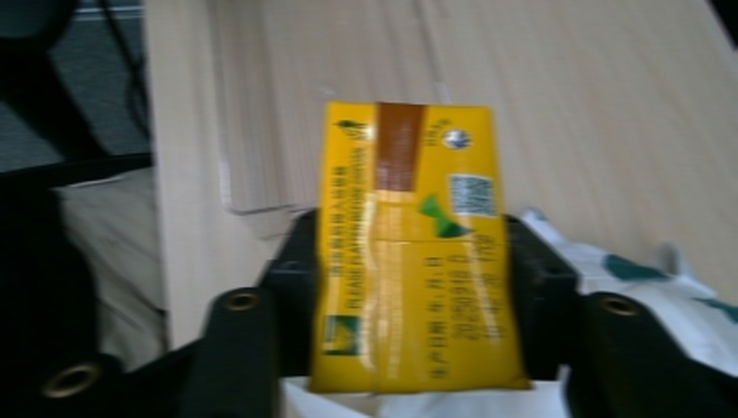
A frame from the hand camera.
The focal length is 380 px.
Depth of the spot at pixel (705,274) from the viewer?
328 mm

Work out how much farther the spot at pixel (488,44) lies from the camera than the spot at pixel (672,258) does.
125 mm

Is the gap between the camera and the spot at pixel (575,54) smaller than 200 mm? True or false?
False

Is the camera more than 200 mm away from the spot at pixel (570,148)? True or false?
True

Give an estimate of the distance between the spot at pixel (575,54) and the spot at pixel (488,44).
93 mm

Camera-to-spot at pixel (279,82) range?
346 mm

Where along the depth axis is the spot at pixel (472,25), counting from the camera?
387 mm

